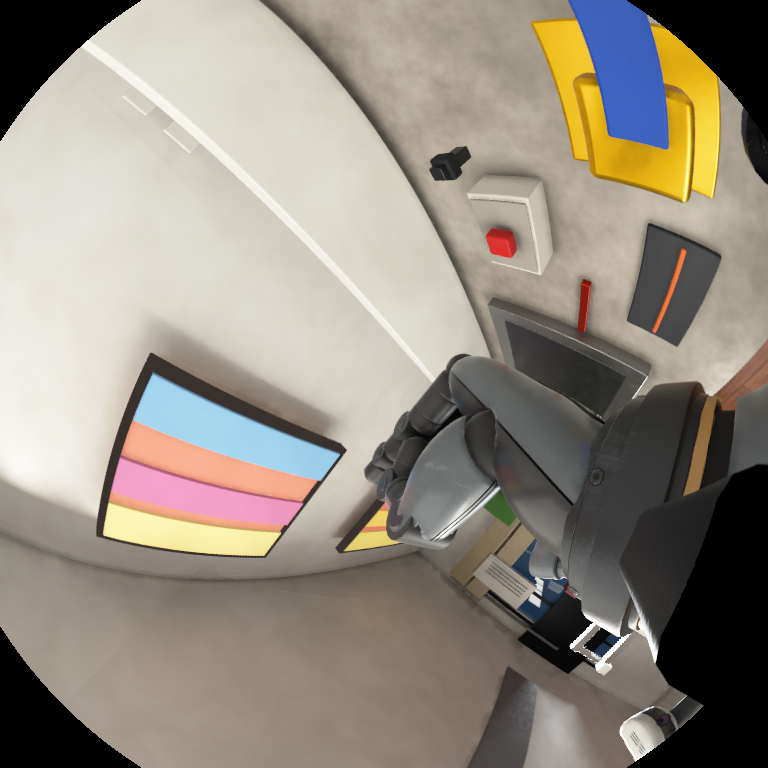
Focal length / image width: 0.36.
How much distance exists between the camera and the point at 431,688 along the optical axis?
1136mm

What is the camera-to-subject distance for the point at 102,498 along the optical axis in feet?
1.693

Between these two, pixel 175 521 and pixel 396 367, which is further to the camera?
pixel 396 367

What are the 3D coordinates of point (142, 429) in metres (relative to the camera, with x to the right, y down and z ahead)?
(-0.728, 0.137, 0.591)

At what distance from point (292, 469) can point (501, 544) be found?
331.5 centimetres

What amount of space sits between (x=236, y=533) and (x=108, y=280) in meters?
1.120

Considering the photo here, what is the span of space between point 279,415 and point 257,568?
4.132 ft

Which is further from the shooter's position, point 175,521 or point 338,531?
point 338,531

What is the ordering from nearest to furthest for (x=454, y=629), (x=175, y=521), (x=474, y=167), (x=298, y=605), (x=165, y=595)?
(x=474, y=167) < (x=175, y=521) < (x=165, y=595) < (x=298, y=605) < (x=454, y=629)

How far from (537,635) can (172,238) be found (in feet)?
16.065

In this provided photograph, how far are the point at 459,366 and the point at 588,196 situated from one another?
1.480 ft

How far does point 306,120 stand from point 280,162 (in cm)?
10.3

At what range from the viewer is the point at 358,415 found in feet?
4.661

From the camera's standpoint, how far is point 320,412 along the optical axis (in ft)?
4.069

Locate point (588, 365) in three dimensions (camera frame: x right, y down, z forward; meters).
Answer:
(0.582, -0.053, 0.627)

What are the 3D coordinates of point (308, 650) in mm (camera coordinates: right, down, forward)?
(-488, 1722, 1119)

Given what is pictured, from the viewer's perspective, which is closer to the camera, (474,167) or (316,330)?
(474,167)

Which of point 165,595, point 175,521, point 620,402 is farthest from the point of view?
point 165,595

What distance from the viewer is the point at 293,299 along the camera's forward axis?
3.004 feet

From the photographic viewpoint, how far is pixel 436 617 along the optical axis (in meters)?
2.199

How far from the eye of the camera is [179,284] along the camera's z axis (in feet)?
2.061

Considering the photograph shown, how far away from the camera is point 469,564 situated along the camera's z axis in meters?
3.097

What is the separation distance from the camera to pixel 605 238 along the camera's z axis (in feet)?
1.061
